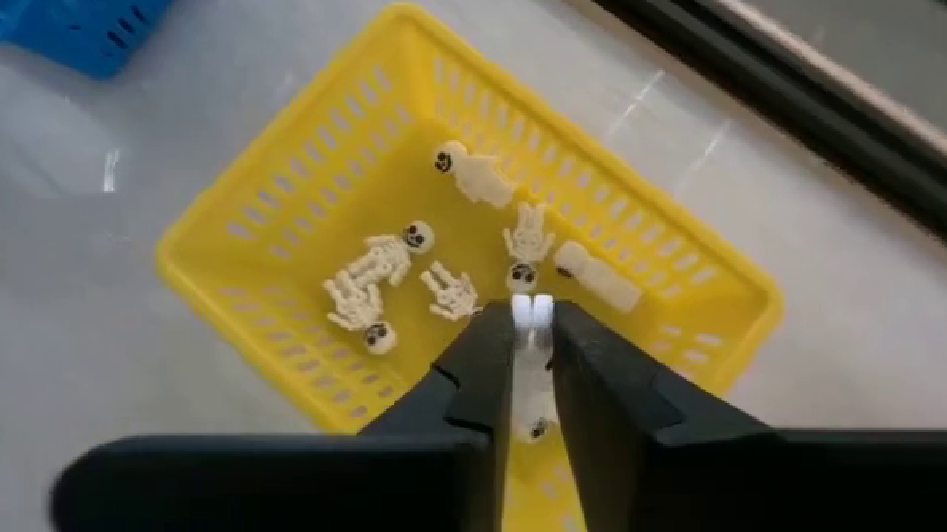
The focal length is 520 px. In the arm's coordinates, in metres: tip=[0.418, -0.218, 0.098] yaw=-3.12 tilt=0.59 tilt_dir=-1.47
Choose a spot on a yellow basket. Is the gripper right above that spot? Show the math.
Yellow basket: pixel (334, 180)
Going straight down, the gripper lands at: (533, 350)
Error right in the image ~ -0.073 m
Error up in the image ~ 0.060 m
Image right, in the arm's axes = (cos(yaw), sin(yaw)) = (cos(-3.12), sin(-3.12)) = (-1.000, -0.022)
Image up, in the arm's axes = (-sin(yaw), cos(yaw)) = (0.022, -1.000)
Move = error right * image right + error up * image up = -0.073 * (-1.000, -0.022) + 0.060 * (0.022, -1.000) = (0.074, -0.058) m
Goal = tip + move = (0.418, -0.218) + (0.074, -0.058) = (0.492, -0.276) m
Distance to move = sqrt(0.074**2 + (-0.058)**2) = 0.094 m
Lined up (within 0.02 m)? 0.094 >= 0.02, so no
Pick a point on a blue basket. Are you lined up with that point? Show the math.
Blue basket: pixel (78, 15)
Going straight down, the gripper lands at: (533, 350)
Error right in the image ~ -0.165 m
Error up in the image ~ 0.119 m
Image right, in the arm's axes = (cos(yaw), sin(yaw)) = (cos(-3.12), sin(-3.12)) = (-1.000, -0.022)
Image up, in the arm's axes = (-sin(yaw), cos(yaw)) = (0.022, -1.000)
Move = error right * image right + error up * image up = -0.165 * (-1.000, -0.022) + 0.119 * (0.022, -1.000) = (0.168, -0.115) m
Goal = tip + move = (0.418, -0.218) + (0.168, -0.115) = (0.586, -0.333) m
Distance to move = sqrt(0.168**2 + (-0.115)**2) = 0.204 m
Lined up (within 0.02 m)? 0.204 >= 0.02, so no
